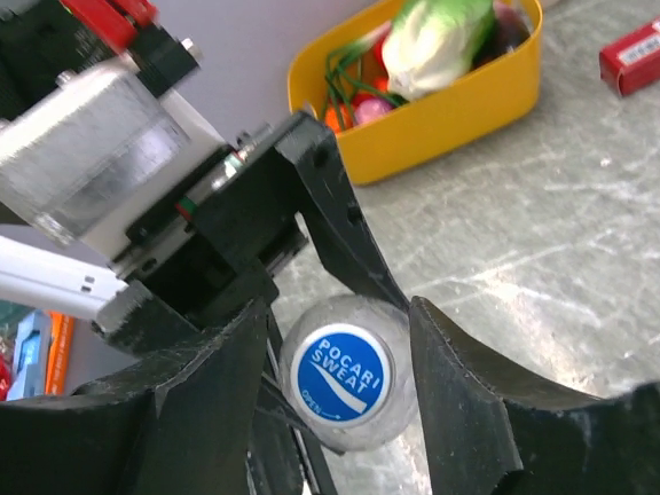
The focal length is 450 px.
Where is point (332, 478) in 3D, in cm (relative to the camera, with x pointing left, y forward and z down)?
(-0.3, 46.8, 24.2)

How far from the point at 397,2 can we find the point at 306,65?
15.1 cm

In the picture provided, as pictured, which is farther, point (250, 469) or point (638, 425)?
point (250, 469)

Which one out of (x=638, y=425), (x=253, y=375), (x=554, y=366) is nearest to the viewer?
(x=638, y=425)

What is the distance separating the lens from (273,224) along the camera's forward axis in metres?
0.198

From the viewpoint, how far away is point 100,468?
57mm

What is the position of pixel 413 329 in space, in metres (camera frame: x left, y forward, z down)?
(-0.024, 0.131, 0.024)

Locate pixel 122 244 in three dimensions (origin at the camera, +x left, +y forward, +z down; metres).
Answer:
(0.074, 0.164, -0.001)

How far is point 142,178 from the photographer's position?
11.4 cm

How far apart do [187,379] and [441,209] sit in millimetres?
509

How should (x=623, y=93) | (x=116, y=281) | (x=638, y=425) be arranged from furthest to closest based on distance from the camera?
1. (x=623, y=93)
2. (x=116, y=281)
3. (x=638, y=425)

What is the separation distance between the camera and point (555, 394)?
0.067 metres

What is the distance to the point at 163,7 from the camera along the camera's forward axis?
1.849ft

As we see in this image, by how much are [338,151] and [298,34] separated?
538mm

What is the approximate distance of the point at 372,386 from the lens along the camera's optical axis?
0.171m

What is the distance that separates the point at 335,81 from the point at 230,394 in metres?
0.604

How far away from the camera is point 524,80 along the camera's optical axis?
0.501 meters

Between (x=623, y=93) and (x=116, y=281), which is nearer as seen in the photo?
(x=116, y=281)

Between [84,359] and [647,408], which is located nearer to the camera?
[647,408]

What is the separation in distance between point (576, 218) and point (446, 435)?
46.4 centimetres

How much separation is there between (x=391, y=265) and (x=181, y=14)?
41.1cm

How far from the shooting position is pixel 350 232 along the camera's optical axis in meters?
0.194

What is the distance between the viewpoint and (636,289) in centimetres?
41.2
